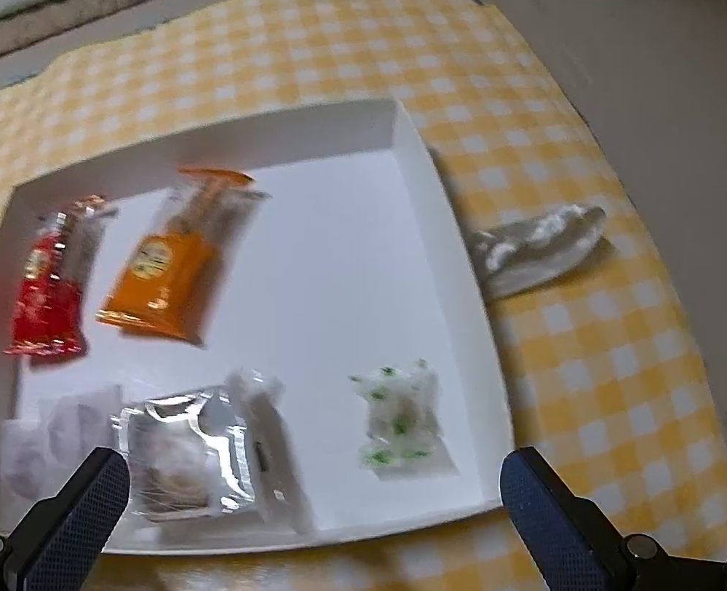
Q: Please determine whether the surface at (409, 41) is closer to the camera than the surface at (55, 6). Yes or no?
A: yes
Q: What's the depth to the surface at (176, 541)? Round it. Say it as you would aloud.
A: twenty centimetres
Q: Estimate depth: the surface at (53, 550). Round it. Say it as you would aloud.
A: six centimetres
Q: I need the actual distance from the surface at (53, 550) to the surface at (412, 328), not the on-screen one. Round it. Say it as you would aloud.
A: twenty-three centimetres
